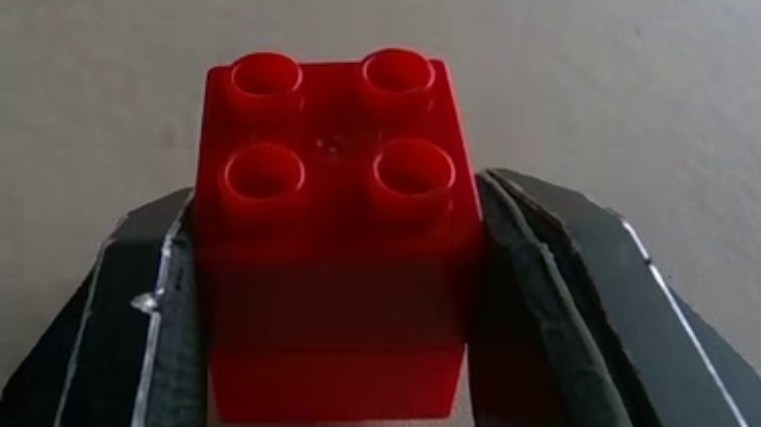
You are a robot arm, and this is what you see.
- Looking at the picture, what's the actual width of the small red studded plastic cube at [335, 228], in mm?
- That'd be about 28 mm.
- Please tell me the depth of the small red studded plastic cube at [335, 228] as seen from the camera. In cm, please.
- Around 8.2 cm.
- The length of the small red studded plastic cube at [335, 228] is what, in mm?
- Around 45 mm long.
